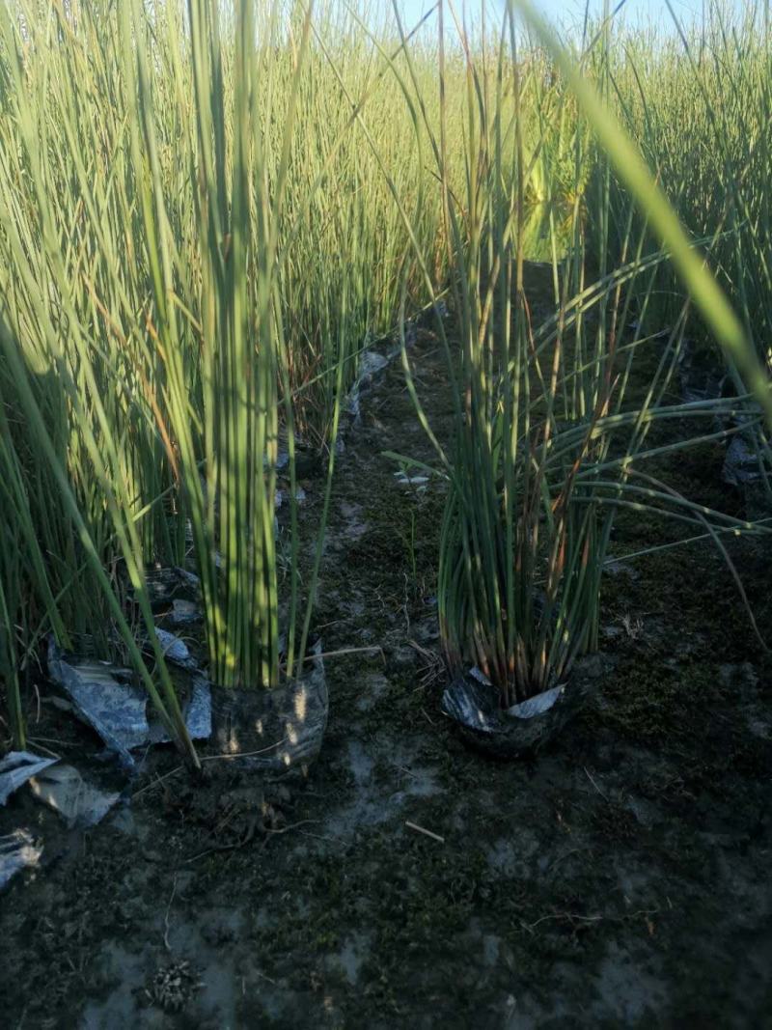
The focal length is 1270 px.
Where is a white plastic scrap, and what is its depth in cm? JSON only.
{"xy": [126, 698], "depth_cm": 134.9}
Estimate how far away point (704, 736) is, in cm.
136.6
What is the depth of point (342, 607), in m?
1.614
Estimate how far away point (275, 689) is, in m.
1.271
